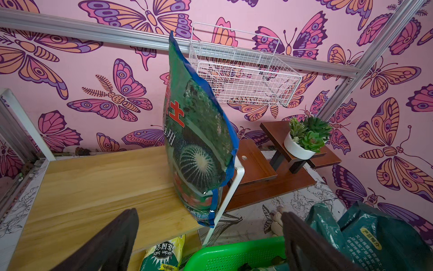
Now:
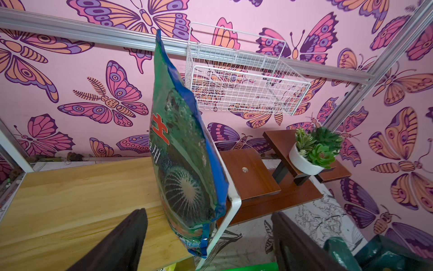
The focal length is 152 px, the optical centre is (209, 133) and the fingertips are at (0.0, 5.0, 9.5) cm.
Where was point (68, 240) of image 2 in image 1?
[94, 215]
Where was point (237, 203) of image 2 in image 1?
[241, 171]
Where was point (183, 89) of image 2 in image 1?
[199, 79]
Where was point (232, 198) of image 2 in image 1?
[237, 167]
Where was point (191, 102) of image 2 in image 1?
[207, 88]
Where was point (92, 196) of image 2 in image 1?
[111, 179]
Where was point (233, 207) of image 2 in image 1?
[238, 175]
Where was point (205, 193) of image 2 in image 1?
[216, 162]
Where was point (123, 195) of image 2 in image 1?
[138, 179]
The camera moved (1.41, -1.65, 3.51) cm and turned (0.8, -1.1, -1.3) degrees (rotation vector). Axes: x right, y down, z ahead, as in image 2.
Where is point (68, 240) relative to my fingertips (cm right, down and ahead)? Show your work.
Match in image 1: (94, 215)
Lens distortion: small
With the camera's turn undone = (94, 215) rotated by (-0.8, 1.1, 1.3) degrees = (96, 214)
Shift in x = 96 - 68 = 28 px
Pixels from centre = 96 - 209 = -113 px
Depth = (focal length × move right - pixels from centre × move ahead) / shift = (152 × 1.41 - (-113) × 3.51) / 28 = (214.32 - (-396.63)) / 28 = 610.95 / 28 = 21.8 cm
Right of the camera ≈ -20.3 cm
Down from the camera ≈ 14.5 cm
From the fingertips = (right, down, depth) - fingertips = (-20.3, 14.5, 21.8) - (0.0, 5.0, 9.5) = (-20.3, 9.5, 12.3) cm
Would the fingertips close on that exact spot? no
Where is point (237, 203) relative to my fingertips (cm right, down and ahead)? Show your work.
Match in image 1: (241, 171)
Lens distortion: small
With the camera's turn undone = (241, 171) rotated by (-0.8, 1.1, 1.3) degrees = (243, 174)
Shift in y = 174 - 203 = -29 px
Pixels from centre = 174 - 133 = 41 px
Depth = (focal length × move down - pixels from centre × move ahead) / shift = (152 × (-1.65) - 41 × 3.51) / (-29) = (-250.8 - 143.91) / (-29) = -394.71 / (-29) = 13.6 cm
Right of the camera ≈ 2.5 cm
Down from the camera ≈ 5.9 cm
From the fingertips = (right, down, depth) - fingertips = (2.5, 5.9, 13.6) - (0.0, 5.0, 9.5) = (2.5, 0.9, 4.1) cm
Would the fingertips close on that exact spot? no
